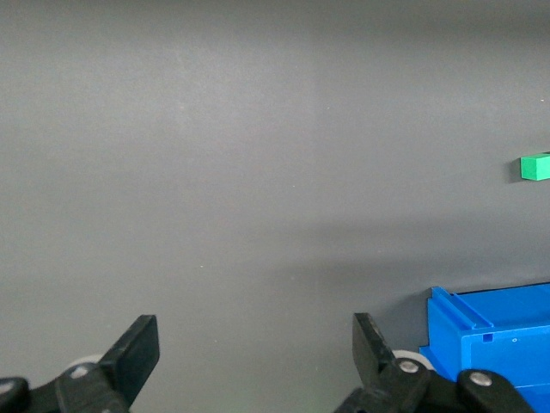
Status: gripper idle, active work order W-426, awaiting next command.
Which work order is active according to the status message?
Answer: Work order W-426
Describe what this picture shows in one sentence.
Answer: Two black gripper fingers reach in from the bottom of the view over a plain grey surface, with a blue plastic container at the lower right and a small green block at the right edge.
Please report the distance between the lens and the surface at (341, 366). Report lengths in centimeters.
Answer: About 61 cm
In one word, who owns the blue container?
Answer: Unknown
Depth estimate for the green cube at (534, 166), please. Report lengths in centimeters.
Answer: About 52 cm
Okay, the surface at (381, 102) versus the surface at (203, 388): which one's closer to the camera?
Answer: The surface at (381, 102)
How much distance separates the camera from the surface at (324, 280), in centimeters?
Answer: About 58 cm
